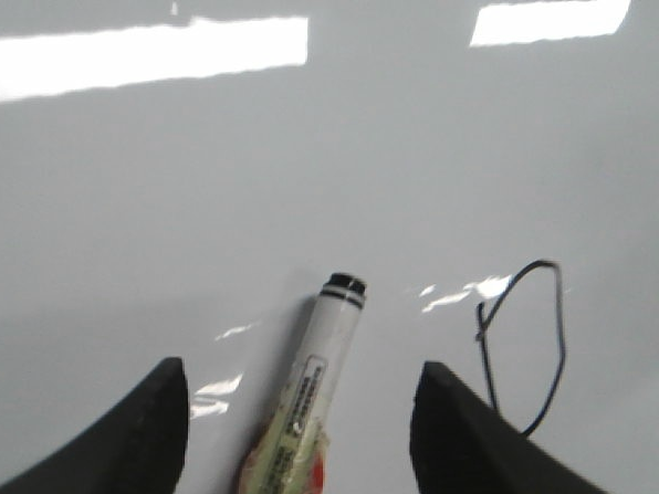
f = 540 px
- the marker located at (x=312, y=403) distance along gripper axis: 4 centimetres
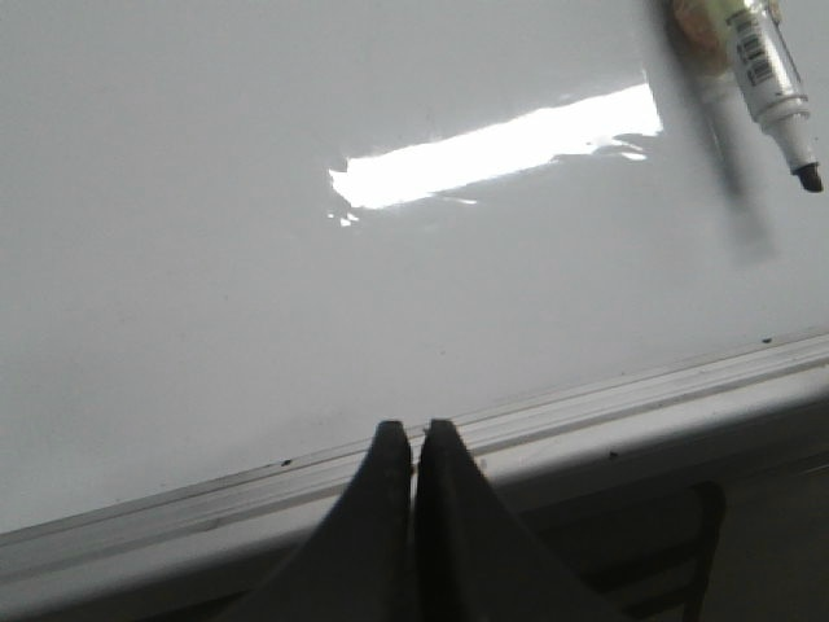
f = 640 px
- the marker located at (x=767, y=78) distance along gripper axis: 9 centimetres
